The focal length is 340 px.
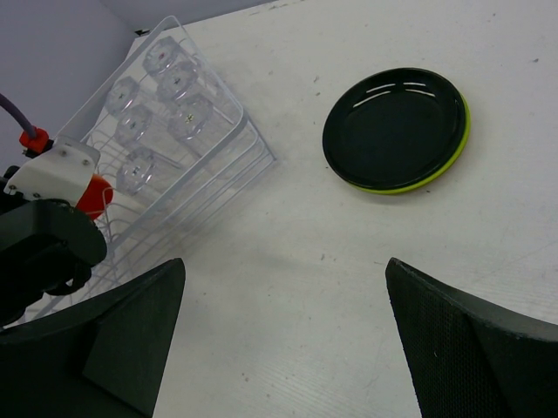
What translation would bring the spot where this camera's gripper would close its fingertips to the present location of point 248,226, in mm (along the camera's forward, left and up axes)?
(302, 47, 2)

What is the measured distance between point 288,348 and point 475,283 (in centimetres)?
19.7

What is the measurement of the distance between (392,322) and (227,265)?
219 mm

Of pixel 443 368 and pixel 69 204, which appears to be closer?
pixel 443 368

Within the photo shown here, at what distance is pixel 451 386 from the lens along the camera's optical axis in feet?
0.296

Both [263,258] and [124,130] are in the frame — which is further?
[124,130]

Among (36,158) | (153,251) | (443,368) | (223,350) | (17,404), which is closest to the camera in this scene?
(17,404)

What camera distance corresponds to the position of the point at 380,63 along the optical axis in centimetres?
43.7

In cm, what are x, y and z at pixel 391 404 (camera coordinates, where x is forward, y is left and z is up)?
(30.3, -9.4, -17.0)

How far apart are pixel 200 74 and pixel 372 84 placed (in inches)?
8.72

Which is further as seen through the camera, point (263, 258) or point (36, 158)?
point (263, 258)

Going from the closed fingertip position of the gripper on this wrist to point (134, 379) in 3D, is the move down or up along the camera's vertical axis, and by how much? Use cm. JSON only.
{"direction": "down", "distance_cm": 3.1}

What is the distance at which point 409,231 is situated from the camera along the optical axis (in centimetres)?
34.7

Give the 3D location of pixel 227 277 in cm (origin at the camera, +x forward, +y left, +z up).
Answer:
(44.0, 7.4, -8.1)

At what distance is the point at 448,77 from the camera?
38.4 centimetres

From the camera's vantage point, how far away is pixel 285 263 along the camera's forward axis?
0.405m

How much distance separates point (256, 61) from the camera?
563 millimetres

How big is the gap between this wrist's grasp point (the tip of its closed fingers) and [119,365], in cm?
7.6

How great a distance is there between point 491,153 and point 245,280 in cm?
30.3

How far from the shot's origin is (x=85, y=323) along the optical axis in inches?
3.11

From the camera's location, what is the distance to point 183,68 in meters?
0.461

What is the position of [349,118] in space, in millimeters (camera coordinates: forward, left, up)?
(401, -74, 112)

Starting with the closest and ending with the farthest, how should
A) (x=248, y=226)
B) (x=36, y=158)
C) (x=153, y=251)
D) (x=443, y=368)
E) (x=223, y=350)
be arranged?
(x=443, y=368) → (x=36, y=158) → (x=223, y=350) → (x=248, y=226) → (x=153, y=251)

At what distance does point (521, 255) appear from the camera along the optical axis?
0.960ft

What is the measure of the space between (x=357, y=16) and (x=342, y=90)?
0.126 m

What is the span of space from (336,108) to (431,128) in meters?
0.110

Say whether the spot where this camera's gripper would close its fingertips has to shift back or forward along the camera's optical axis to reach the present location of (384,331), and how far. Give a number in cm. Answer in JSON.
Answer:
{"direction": "forward", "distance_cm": 17.7}
